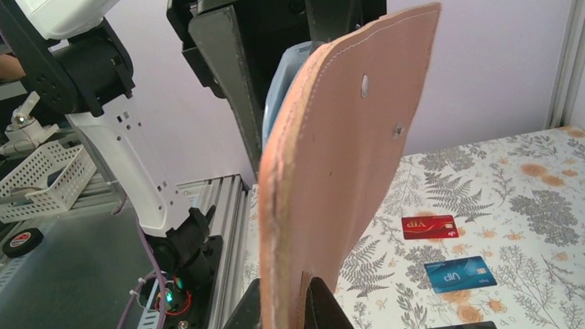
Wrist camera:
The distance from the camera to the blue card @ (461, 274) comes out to 51.0 centimeters.
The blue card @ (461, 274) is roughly 4.5 centimeters across.
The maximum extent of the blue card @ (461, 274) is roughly 8.5 centimeters.
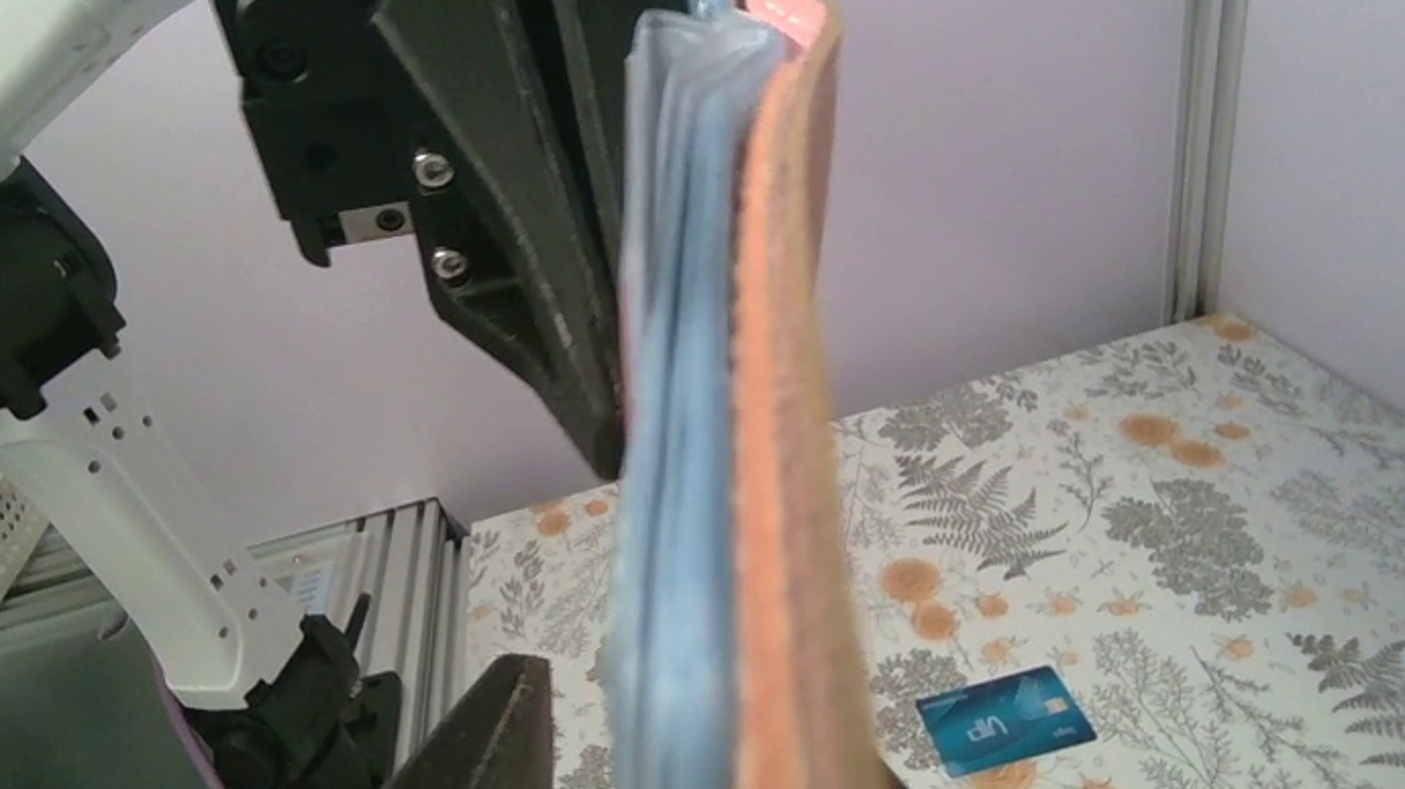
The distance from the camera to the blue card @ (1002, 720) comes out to 50.6 centimeters.
